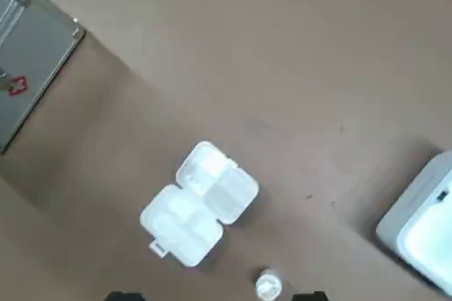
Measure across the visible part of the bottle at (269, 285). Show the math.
Physical size ≈ 3.7 cm
Endpoints: (255, 285), (283, 285)
Apparent size = 283 - 255 = 28 px
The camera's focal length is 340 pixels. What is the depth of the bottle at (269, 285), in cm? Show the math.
Distance from the camera = focal length * physical size / apparent size = 340 * 3.7 / 28 = 44.9 cm
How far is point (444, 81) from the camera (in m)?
0.448
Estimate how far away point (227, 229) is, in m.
0.495
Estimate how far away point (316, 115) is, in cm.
47.5
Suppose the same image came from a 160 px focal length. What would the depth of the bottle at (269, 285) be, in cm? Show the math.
Distance from the camera = focal length * physical size / apparent size = 160 * 3.7 / 28 = 21.1 cm
